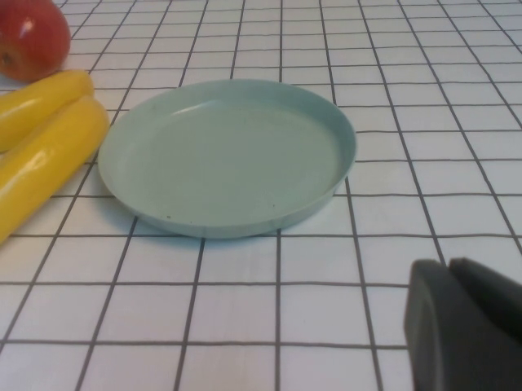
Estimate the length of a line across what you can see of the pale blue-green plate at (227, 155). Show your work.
Actual span ≈ 18.9 cm
Edges: (97, 159), (354, 159)
Apparent span = 354 - 97 = 257 px
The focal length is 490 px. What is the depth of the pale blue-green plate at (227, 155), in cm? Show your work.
Depth = focal length * actual span / apparent span = 490 * 18.9 / 257 = 36.0 cm
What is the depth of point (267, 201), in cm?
34.9
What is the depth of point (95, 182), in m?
0.381
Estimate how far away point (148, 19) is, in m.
0.633
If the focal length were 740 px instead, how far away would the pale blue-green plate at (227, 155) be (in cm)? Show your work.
Depth = focal length * actual span / apparent span = 740 * 18.9 / 257 = 54.4 cm
